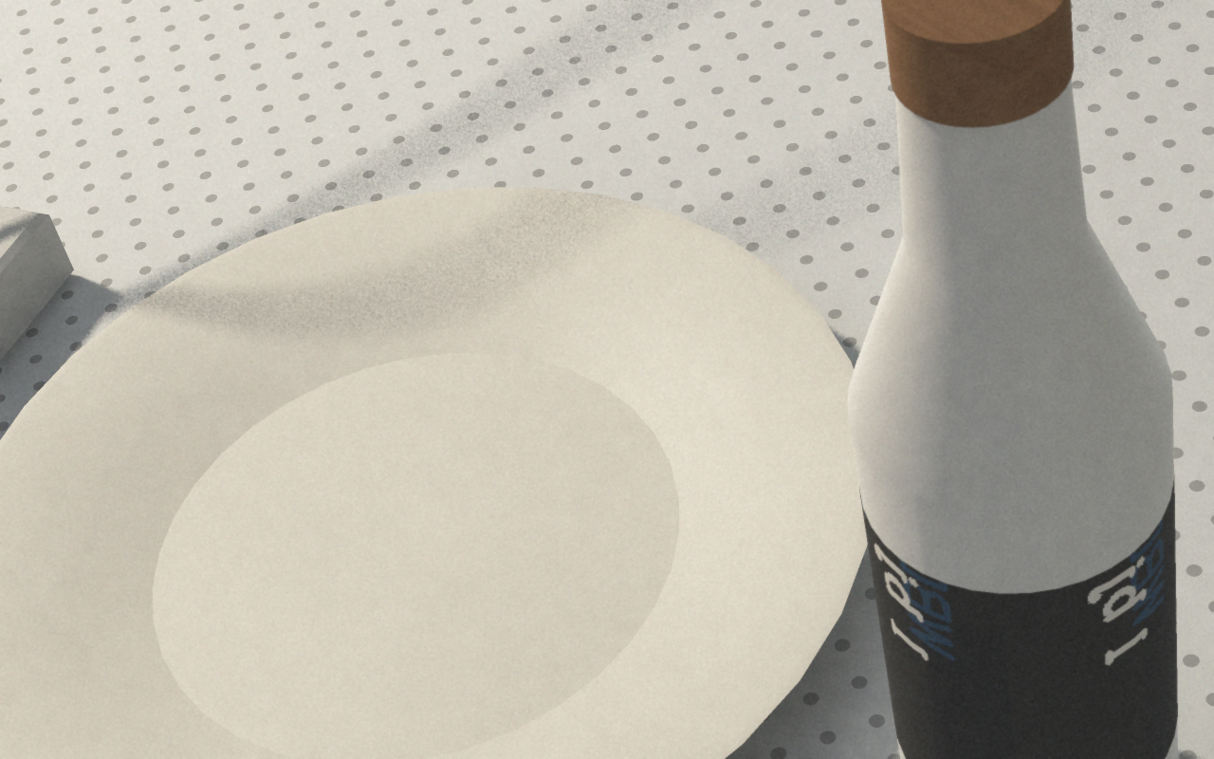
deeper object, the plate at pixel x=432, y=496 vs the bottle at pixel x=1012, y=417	the plate
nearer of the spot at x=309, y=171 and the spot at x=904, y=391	the spot at x=904, y=391
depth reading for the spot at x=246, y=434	67 cm
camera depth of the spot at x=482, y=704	59 cm
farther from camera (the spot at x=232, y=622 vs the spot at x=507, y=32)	the spot at x=507, y=32
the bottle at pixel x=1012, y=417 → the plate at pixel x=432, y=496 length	25 cm
